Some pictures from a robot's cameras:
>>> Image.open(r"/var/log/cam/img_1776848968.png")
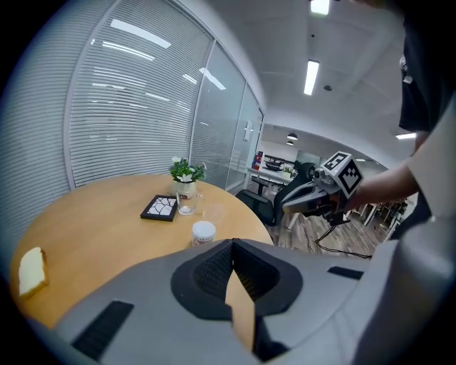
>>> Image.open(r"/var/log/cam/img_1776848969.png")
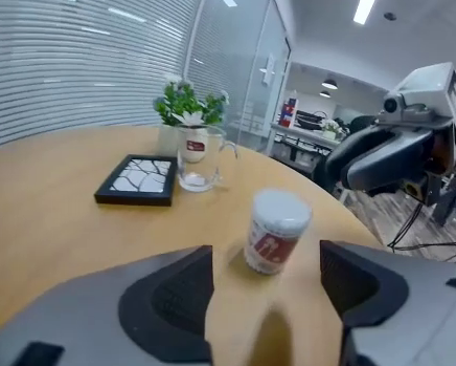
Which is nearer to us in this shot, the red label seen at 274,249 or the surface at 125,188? The red label seen at 274,249, by the look of it.
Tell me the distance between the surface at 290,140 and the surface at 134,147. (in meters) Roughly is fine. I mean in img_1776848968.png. 4.7 meters
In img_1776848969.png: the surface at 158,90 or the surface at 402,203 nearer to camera The surface at 158,90.
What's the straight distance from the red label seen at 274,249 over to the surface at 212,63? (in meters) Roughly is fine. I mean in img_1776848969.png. About 1.4 meters, straight-line.
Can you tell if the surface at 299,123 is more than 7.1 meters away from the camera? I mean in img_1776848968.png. No
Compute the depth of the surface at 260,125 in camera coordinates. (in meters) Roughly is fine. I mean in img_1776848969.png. The surface at 260,125 sits about 2.8 meters away.
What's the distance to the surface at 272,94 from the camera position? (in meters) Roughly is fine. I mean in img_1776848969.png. I'd say 2.7 meters.
